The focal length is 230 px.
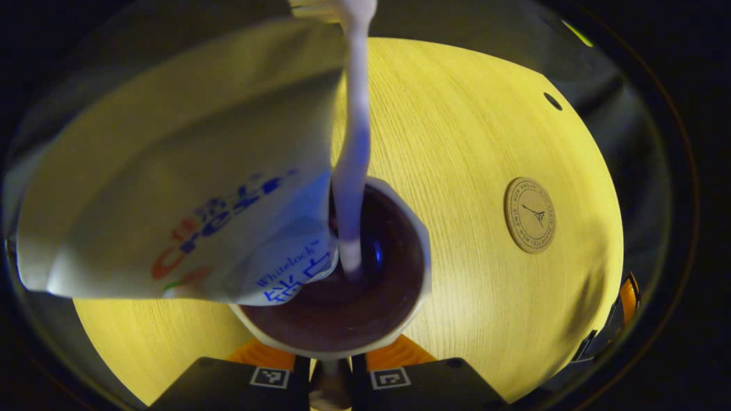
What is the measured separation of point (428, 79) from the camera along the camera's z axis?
0.251 meters

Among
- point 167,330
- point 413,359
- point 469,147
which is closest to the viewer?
point 413,359

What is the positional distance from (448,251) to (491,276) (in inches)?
2.39

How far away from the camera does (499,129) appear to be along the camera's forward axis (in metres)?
0.245

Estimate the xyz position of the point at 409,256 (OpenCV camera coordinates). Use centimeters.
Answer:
(1.7, 2.2, 8.4)

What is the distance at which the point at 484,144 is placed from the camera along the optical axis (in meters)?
0.229

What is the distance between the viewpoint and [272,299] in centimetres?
5.8

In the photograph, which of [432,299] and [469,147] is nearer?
[432,299]

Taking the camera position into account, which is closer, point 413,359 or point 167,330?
point 413,359

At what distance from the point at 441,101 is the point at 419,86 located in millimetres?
36

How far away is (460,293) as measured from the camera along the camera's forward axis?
17.5 centimetres

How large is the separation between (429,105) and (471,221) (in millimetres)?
155

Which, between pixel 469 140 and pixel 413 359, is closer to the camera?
pixel 413 359

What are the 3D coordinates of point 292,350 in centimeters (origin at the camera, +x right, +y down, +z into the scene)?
(-2.6, 6.4, 6.6)

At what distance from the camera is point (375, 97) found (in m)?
0.225

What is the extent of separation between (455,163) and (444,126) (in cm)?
5.3

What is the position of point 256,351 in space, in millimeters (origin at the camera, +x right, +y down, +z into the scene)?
(-43, 70, 66)

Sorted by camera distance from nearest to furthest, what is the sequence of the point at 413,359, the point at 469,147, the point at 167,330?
the point at 413,359 < the point at 167,330 < the point at 469,147

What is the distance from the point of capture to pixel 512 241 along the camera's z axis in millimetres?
201

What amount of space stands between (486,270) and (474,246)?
31mm

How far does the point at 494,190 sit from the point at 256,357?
252 mm

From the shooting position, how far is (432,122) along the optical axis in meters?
0.225

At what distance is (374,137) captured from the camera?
0.208 metres
